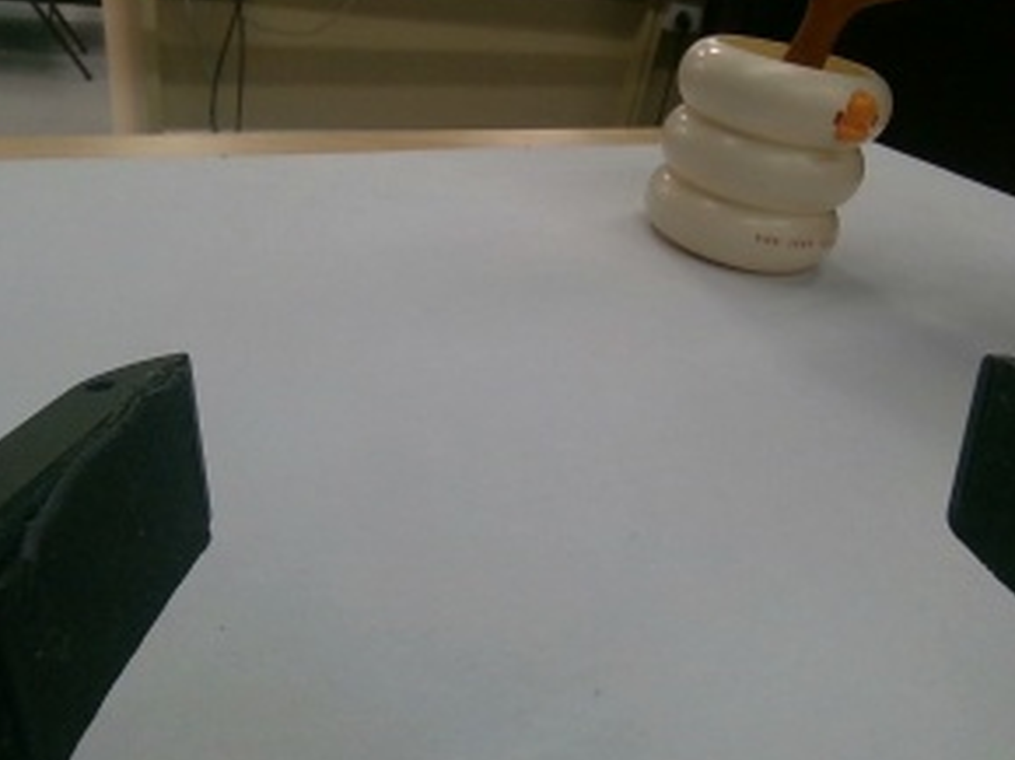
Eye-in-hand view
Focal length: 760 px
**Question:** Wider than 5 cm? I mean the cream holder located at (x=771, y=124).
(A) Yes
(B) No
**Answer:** A

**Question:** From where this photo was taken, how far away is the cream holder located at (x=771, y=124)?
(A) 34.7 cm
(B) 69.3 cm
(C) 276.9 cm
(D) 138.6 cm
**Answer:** A

